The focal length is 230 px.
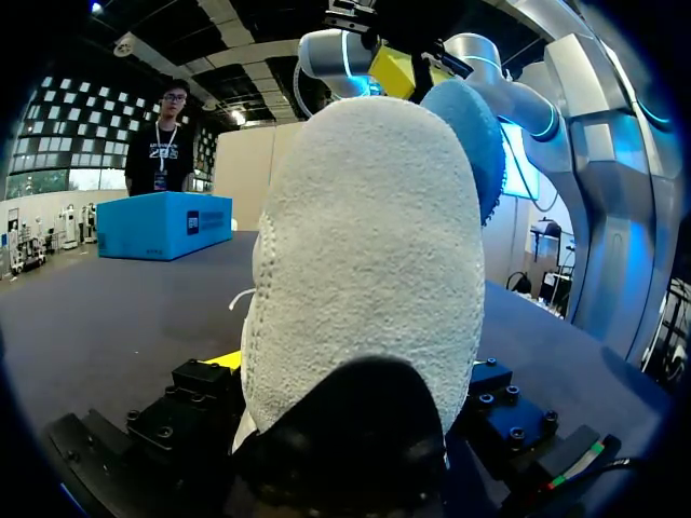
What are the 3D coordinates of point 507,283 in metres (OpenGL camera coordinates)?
(1.919, -0.223, -2.160)

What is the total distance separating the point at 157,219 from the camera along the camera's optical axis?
340 millimetres

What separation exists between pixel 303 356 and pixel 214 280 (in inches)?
11.71

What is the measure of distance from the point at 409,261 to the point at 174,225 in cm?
48.8

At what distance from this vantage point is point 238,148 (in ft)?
7.286

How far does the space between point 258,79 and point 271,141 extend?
3.089m

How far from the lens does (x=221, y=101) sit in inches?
162.46

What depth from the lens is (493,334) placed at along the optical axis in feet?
0.610

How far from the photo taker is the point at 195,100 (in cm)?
386.6

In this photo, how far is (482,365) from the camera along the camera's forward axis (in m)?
0.073

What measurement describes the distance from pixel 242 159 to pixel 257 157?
0.198 metres

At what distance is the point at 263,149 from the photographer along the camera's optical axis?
2.215 meters

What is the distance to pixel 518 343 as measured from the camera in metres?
0.161

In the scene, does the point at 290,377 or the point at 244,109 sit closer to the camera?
the point at 290,377

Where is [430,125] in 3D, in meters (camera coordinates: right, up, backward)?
(0.027, 0.043, -0.058)

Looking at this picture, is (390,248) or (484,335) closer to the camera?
(390,248)
